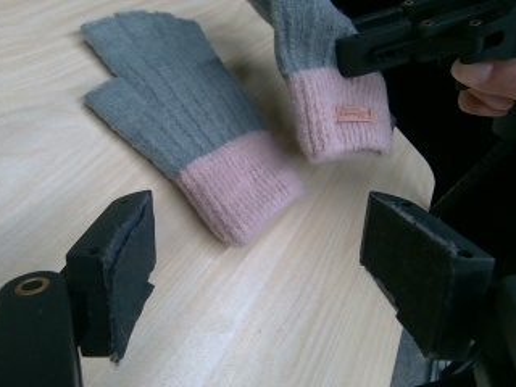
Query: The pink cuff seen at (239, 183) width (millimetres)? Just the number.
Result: 51
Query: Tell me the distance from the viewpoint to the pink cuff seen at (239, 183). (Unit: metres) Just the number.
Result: 0.198
